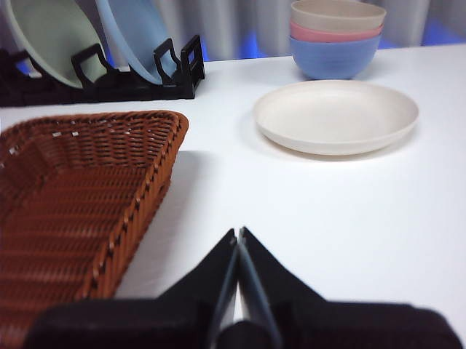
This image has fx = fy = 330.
[request] Is the basket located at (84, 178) inside 23 centimeters of the manipulator's finger tips? Write 1 for yes and 0 for no.
[reply] 0
[request] What forward distance along the tool axis separates the fingertips from the white plate located at (325, 116), in centimeters?
[reply] 34.3 centimeters
[request] From the wrist camera view, is the white plate located at (325, 116) on the gripper's left side? Write 1 for yes and 0 for no.
[reply] 0
